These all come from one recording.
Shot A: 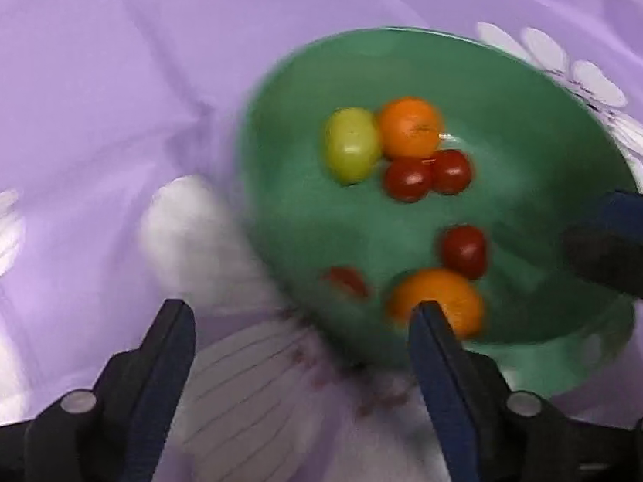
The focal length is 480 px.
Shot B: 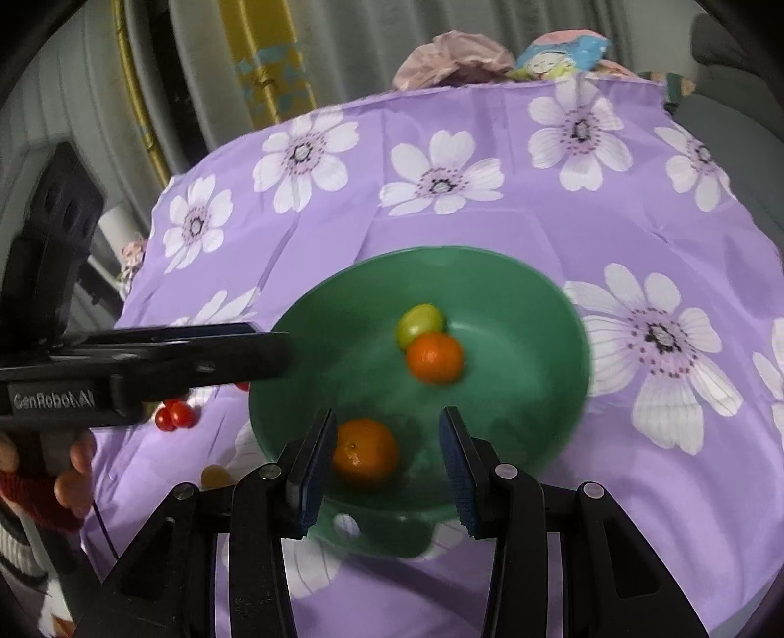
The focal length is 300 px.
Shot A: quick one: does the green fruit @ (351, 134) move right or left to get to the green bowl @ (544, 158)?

Right

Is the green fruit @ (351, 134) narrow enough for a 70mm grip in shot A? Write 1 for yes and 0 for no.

1

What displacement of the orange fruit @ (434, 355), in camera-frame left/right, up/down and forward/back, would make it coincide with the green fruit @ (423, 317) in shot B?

Left 5mm, up 29mm, forward 31mm

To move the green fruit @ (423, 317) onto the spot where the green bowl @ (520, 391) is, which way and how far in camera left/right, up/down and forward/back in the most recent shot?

Right 70mm, down 56mm, back 42mm

